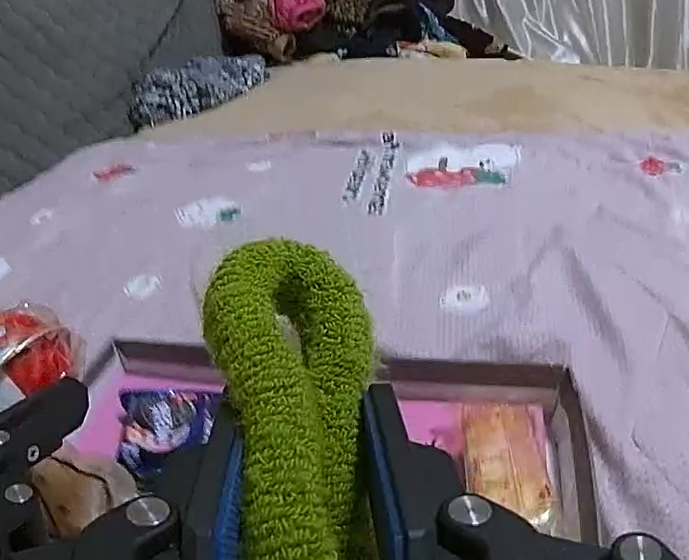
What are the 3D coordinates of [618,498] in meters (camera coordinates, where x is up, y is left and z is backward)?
(-0.115, -0.145, -0.258)

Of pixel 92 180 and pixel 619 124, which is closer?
pixel 92 180

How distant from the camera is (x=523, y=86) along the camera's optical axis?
3.625 ft

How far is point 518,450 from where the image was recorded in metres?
0.268

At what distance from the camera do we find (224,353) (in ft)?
0.375

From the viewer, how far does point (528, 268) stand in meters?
0.448

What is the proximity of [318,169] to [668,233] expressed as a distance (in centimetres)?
41.4

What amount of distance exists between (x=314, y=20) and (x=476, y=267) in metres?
1.327

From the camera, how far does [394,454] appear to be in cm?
9.3

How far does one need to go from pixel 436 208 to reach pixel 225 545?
0.513 m

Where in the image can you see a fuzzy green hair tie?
(294,443)

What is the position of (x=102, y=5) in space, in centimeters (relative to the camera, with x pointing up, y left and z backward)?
(59.9, 52.4, -105.5)

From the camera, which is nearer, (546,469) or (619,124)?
(546,469)

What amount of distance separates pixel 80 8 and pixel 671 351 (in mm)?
1175

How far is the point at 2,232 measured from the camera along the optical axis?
0.604 metres

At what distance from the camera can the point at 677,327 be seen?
36.3cm

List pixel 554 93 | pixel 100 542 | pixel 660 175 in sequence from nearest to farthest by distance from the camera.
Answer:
pixel 100 542, pixel 660 175, pixel 554 93

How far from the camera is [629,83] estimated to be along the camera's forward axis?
1.099 meters
